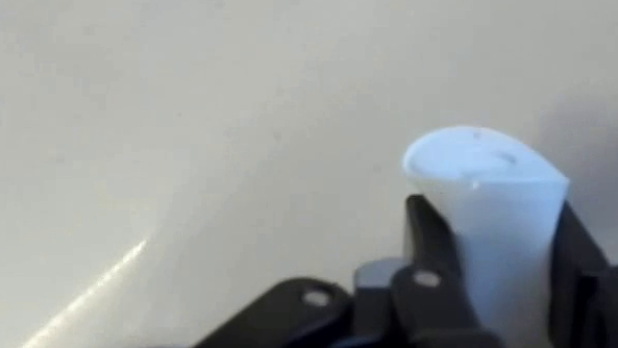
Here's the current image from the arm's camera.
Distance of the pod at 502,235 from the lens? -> Looking through the camera, the pod at 502,235 is about 152 millimeters away.
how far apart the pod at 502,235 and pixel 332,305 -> Between the pod at 502,235 and pixel 332,305, the distance is 49 millimeters.
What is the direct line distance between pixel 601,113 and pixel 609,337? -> The real-world distance between pixel 601,113 and pixel 609,337 is approximately 128 millimeters.
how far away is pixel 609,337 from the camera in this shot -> From where the picture was taken, pixel 609,337 is about 116 millimeters away.
